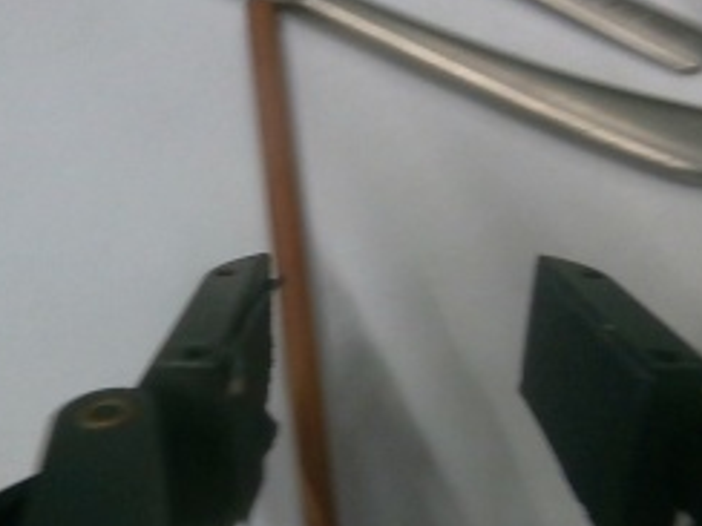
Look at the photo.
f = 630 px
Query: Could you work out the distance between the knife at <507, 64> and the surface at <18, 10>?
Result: ~12.7 cm
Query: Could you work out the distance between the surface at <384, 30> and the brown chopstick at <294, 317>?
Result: ~7.3 cm
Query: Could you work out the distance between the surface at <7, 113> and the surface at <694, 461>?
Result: ~16.0 cm
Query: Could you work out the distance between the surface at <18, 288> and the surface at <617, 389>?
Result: ~12.3 cm
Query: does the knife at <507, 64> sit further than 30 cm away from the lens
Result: no
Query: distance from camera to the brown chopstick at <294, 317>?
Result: ~13.0 cm
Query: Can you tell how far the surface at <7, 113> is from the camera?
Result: ~15.3 cm
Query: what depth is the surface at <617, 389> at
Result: ~7.3 cm
